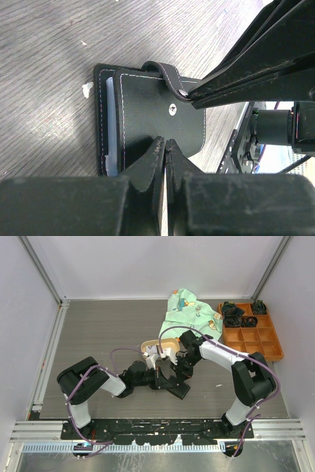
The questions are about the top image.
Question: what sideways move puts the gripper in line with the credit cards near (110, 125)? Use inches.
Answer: 1.2 inches to the left.

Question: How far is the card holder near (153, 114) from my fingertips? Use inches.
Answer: About 0.8 inches.

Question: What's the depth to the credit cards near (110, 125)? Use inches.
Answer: About 5.1 inches.

